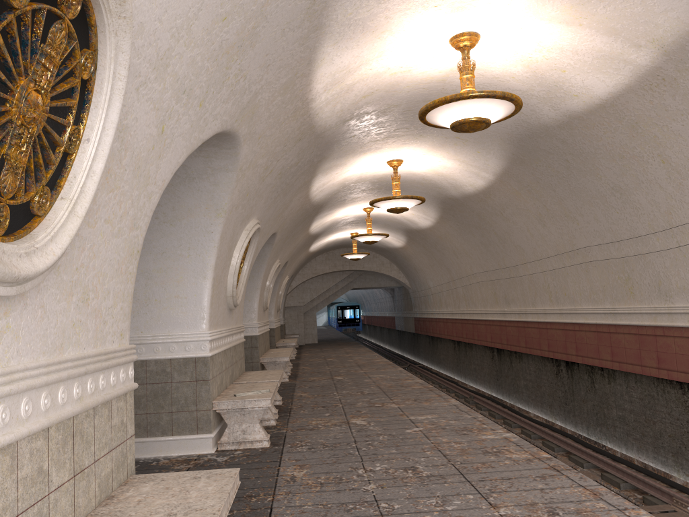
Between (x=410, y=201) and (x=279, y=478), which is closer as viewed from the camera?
(x=279, y=478)

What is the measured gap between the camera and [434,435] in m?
6.34

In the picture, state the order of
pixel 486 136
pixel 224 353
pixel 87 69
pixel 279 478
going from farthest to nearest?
pixel 486 136
pixel 224 353
pixel 279 478
pixel 87 69

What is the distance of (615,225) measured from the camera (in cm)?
826

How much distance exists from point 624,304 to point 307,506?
6210mm

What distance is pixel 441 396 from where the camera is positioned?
9.07 m

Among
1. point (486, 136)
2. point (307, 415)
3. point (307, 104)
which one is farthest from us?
point (486, 136)

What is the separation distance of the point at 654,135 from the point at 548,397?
22.1 ft

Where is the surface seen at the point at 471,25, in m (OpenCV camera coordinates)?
(1.21, -2.22, 5.69)

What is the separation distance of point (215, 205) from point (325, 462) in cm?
266

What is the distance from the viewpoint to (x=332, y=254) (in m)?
25.0

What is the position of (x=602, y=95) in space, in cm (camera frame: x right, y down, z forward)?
(279, -177, 646)

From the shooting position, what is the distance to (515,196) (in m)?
10.5

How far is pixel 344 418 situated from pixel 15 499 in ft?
19.1

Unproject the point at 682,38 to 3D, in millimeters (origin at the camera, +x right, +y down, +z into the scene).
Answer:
(2889, -1883, 5099)

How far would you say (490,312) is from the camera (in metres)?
14.9

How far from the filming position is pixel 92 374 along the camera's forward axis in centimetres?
284

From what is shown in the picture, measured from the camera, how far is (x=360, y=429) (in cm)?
690

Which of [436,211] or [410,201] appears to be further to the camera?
[436,211]

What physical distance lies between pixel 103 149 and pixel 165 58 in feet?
2.40

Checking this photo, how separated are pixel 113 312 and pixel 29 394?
0.99 m

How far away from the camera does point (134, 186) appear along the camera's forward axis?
3.20 meters

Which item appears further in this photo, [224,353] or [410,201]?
[410,201]
